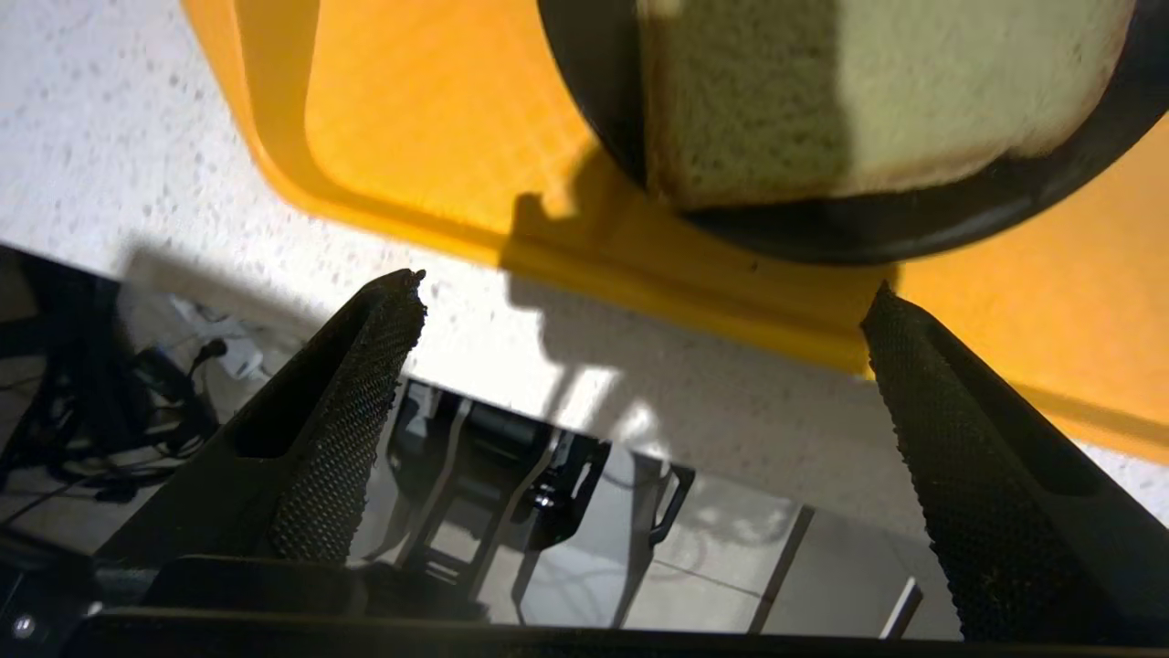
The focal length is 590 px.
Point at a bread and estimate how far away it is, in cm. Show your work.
Location: (822, 97)
Opposite edges: (644, 104), (1095, 104)
Span in the image = 1095 - 644 = 451 px
Real span ~ 12.7 cm
Distance from the camera = focal length * real span / span in the image = 590 * 12.7 / 451 = 16.6 cm
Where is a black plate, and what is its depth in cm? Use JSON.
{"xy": [870, 229], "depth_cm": 17.6}
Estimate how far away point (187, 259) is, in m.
0.228
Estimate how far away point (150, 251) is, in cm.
22.8
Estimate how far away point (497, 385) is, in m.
0.226
